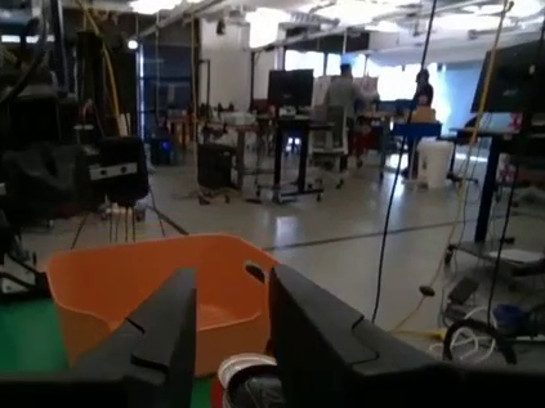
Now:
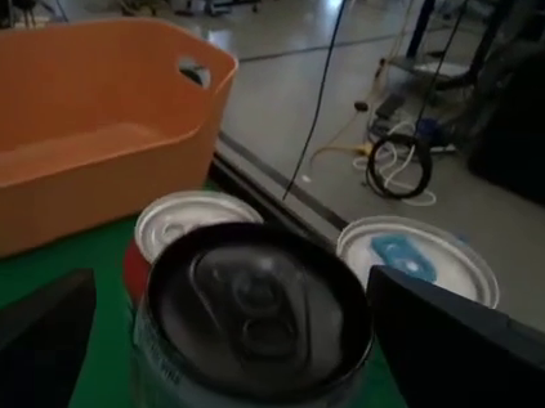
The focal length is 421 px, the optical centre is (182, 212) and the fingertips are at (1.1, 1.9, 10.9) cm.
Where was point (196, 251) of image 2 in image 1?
[247, 376]
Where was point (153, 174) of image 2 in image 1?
[226, 343]
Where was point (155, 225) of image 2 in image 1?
[228, 370]
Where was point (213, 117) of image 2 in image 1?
[269, 305]
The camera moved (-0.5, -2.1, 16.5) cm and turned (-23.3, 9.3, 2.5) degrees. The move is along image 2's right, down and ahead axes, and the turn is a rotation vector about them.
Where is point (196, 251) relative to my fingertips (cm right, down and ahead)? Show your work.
Same point in image 1: (247, 376)
Lens distortion: small
Corrected for the turn = (247, 376) rotated by (23.3, -9.3, -2.5) degrees = (178, 195)
Shift in y = 195 − 251 = -56 px
Pixels from centre = 195 − 212 = -17 px
Depth = (focal length × move down − pixels from centre × move ahead) ÷ shift = (421 × (-2.1) − (-17) × 16.5) ÷ (-56) = (-884.1 − (-280.5)) ÷ (-56) = -603.6 ÷ (-56) = 10.8 cm
Right of the camera = (x − centre x) × depth ÷ focal length = (196 − 182) × 10.8 ÷ 421 = 0.4 cm
Down from the camera = (y − centre y) × depth ÷ focal length = (251 − 212) × 10.8 ÷ 421 = 1.0 cm
Offset = (right, down, depth) − fingertips = (0.4, 1.0, 10.8) − (1.1, 1.9, 10.9) = (-0.7, -0.9, -0.1) cm
Between the fingers? yes
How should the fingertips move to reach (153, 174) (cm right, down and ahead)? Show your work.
Same point in image 1: (226, 343)
Lens distortion: small
Corrected for the turn = (226, 343) rotated by (23.3, -9.3, -2.5) degrees = (158, 167)
Shift in y = 167 − 174 = -7 px, too small to triangulate
Depth ≈ 33.7 cm
Right of the camera = (x − centre x) × depth ÷ focal length = (153 − 182) × 33.7 ÷ 421 = -2.3 cm
Down from the camera = (y − centre y) × depth ÷ focal length = (174 − 212) × 33.7 ÷ 421 = -3.0 cm
Offset = (right, down, depth) − fingertips = (-2.3, -3.0, 33.7) − (1.1, 1.9, 10.9) = (-3.4, -4.9, 22.8) cm
Between the fingers? no
